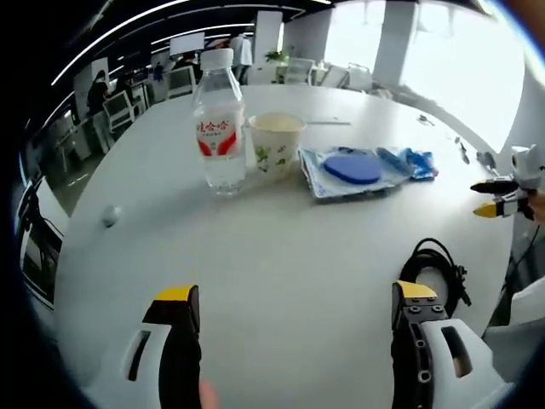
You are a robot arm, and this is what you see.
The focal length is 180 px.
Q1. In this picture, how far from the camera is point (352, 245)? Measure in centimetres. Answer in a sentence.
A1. Relative to the camera, point (352, 245) sits at a depth of 19.4 centimeters.

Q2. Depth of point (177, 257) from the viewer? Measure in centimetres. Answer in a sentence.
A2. Relative to the camera, point (177, 257) sits at a depth of 16.3 centimeters.

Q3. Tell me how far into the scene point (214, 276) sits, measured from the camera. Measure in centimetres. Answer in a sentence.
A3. Point (214, 276) appears at a camera distance of 15.6 centimeters.

